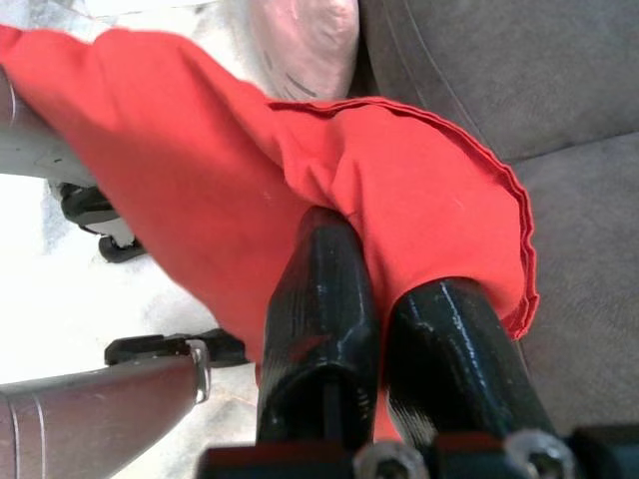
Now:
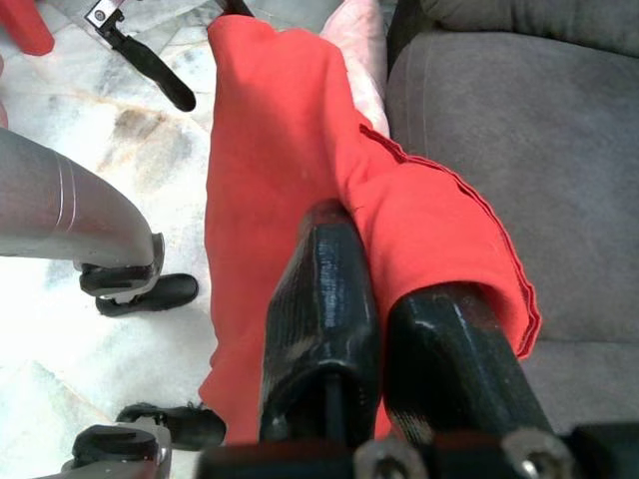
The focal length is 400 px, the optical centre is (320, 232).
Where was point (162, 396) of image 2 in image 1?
[192, 324]
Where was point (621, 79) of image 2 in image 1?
out of view
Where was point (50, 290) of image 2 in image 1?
[52, 253]
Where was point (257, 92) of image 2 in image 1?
moved
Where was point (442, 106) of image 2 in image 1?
out of view
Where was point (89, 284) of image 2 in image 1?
[79, 211]
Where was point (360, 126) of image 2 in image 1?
on the gripper
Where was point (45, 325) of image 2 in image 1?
[59, 287]
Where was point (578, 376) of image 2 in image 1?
[609, 172]
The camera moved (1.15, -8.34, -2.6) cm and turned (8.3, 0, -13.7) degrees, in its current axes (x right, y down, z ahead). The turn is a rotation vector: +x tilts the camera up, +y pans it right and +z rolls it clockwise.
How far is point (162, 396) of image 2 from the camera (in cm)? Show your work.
In image 1: (192, 324)
Lens distortion: small
With the camera's turn undone = (192, 324) rotated by (-8.3, 0, 13.7) degrees = (161, 352)
Parallax in y = 352 - 396 = -44 px
Pixels from centre = 352 - 232 = 120 px
Depth = (focal length × move down - pixels from centre × move ahead) / parallax = (400 × (-8.34) - 120 × (-2.6)) / (-44) = (-3336 - (-312)) / (-44) = -3024 / (-44) = 68.7 cm
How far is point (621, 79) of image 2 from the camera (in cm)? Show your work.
In image 1: out of view, so can't triangulate
Estimated depth ≈ 57.3 cm
